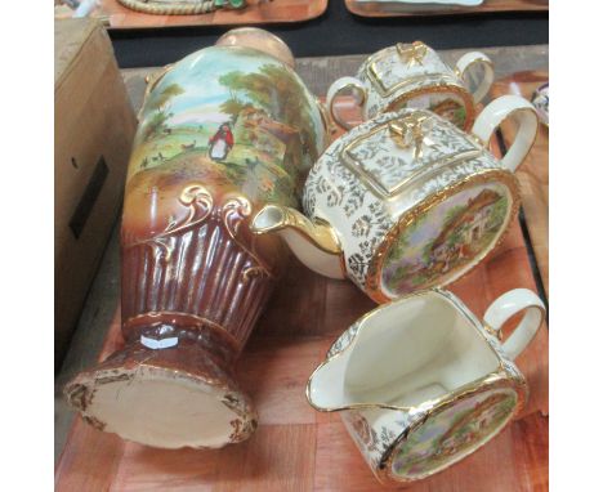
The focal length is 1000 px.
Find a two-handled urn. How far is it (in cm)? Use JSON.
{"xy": [201, 241], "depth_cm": 69.5}
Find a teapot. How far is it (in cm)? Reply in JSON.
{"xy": [406, 198], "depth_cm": 68.7}
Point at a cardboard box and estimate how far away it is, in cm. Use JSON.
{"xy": [85, 161], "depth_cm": 83.6}
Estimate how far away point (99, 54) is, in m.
0.857
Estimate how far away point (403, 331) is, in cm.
69.6
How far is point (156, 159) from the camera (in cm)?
72.5
